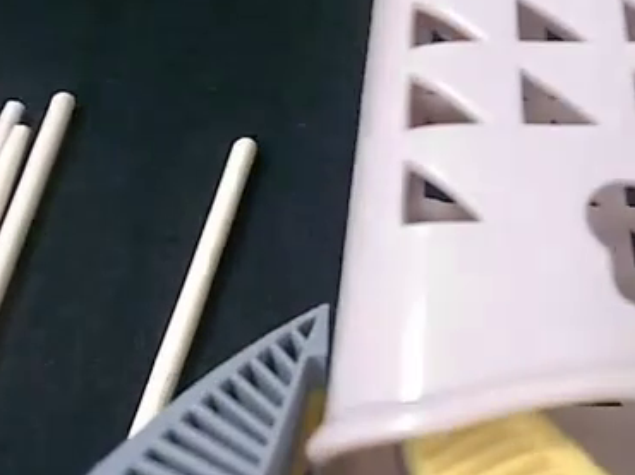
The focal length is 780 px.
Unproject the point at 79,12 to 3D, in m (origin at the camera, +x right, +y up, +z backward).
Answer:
(-0.069, 0.066, -0.233)

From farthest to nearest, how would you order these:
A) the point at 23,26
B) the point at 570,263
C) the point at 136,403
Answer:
the point at 23,26 → the point at 136,403 → the point at 570,263

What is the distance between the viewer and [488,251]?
8.9cm

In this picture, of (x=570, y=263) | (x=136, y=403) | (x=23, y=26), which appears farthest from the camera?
(x=23, y=26)

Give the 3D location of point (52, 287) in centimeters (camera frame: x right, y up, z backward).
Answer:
(-6.1, -1.1, -18.8)

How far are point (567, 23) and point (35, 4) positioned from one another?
0.179 metres

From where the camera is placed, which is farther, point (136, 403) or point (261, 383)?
point (136, 403)

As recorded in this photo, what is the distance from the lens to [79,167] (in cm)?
20.4

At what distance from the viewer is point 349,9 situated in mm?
219

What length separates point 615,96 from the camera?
9.9 cm

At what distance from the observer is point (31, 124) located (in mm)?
214

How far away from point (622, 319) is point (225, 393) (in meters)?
0.055

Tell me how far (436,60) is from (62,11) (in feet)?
0.528

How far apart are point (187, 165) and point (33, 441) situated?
72 mm

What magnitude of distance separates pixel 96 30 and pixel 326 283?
0.108 metres

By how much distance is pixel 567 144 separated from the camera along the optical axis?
96 millimetres

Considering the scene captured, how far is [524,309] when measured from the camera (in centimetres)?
8.5

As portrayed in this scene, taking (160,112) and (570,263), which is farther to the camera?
(160,112)

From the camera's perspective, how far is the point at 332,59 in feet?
0.692

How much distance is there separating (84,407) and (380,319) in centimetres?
10.2

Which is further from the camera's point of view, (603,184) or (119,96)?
(119,96)

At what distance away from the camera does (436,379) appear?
8.3 centimetres

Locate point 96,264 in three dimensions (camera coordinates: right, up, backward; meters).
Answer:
(-0.051, -0.006, -0.189)
